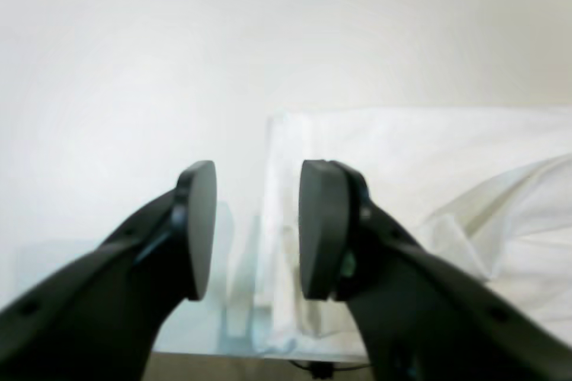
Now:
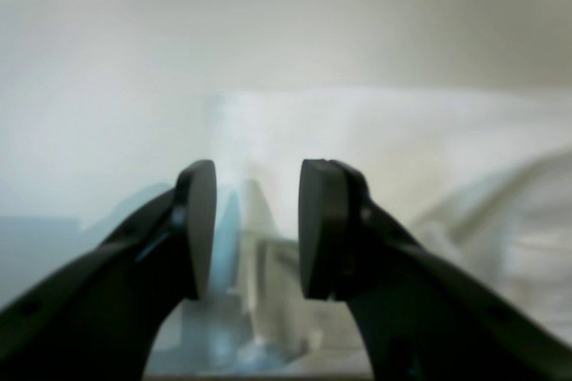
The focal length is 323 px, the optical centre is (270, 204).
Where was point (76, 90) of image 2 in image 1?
[149, 118]
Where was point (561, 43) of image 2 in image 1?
[565, 59]
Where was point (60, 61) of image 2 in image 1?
[139, 96]
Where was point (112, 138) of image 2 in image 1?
[176, 155]
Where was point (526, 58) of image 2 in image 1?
[531, 74]
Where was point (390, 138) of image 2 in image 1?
[408, 148]
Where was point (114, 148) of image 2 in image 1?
[178, 162]
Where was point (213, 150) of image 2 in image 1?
[256, 162]
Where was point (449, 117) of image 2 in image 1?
[460, 128]
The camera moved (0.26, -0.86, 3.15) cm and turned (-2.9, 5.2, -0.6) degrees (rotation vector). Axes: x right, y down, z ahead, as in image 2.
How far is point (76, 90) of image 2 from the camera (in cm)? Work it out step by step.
Match in image 1: (149, 118)
Lens distortion: small
Without the rotation = (149, 118) rotated by (2.9, -5.2, 0.6) degrees = (113, 95)
Disparity in x = 113 - 76 = 37 px
Pixels from centre = 113 - 270 = -157 px
Depth = (focal length * move right - pixels from centre * move ahead) / disparity = (323 * 0.26 - (-157) * 3.15) / 37 = (83.98 - (-494.55)) / 37 = 578.53 / 37 = 15.6 cm
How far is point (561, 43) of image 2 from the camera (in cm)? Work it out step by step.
Match in image 1: (565, 59)
Lens distortion: small
Without the rotation = (565, 59) rotated by (2.9, -5.2, 0.6) degrees = (523, 53)
Disparity in x = 523 - 561 = -38 px
Pixels from centre = 523 - 270 = 253 px
Depth = (focal length * move right - pixels from centre * move ahead) / disparity = (323 * 0.26 - 253 * 3.15) / (-38) = (83.98 - 796.95) / (-38) = -712.97 / (-38) = 18.8 cm
